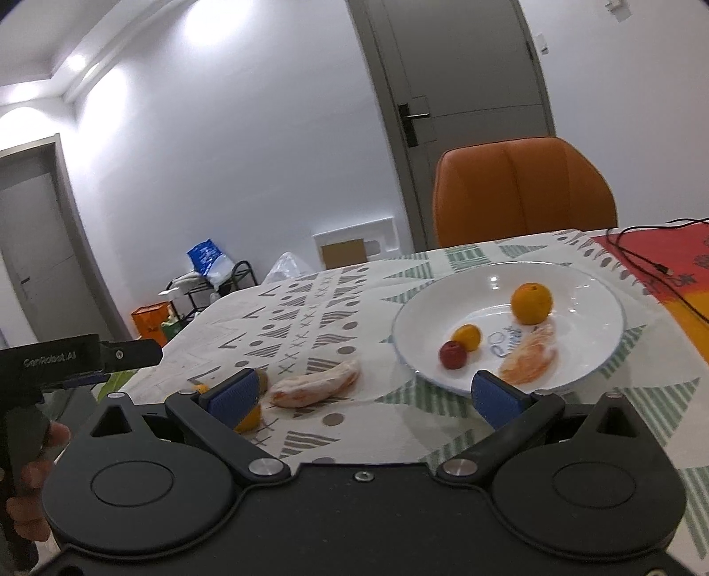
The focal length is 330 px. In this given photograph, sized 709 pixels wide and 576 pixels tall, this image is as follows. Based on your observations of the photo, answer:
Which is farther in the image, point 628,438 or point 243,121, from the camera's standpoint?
point 243,121

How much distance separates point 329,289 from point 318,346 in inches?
6.81

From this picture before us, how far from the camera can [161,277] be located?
7.107ft

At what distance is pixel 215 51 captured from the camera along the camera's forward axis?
1434 mm

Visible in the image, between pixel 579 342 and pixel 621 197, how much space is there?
115.1cm

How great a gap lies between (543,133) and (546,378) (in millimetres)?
1691

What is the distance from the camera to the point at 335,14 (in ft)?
4.250

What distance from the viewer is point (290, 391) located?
278mm

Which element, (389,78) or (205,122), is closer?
(389,78)

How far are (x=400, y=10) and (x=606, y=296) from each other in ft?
5.841

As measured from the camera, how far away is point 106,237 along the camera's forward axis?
6.907 feet

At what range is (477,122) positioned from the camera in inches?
57.44

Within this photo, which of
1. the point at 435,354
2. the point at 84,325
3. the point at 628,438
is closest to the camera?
the point at 628,438

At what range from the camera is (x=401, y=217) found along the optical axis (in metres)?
1.745

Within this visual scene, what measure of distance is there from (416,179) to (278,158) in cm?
76.9

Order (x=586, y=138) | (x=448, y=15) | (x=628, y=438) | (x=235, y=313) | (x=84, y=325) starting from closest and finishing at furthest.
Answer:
(x=628, y=438), (x=235, y=313), (x=586, y=138), (x=448, y=15), (x=84, y=325)

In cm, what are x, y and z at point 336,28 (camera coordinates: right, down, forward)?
(-14.7, -139.5, 133.2)

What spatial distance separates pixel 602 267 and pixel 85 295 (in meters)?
3.082

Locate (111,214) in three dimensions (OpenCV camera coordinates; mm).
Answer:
(-2021, -621, 2007)

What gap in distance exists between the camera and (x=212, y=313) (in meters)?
0.573

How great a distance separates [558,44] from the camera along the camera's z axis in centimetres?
96.0

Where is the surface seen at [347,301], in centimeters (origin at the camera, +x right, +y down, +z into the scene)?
(-2.3, 1.2, 43.9)

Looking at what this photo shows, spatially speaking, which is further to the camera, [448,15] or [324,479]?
[448,15]
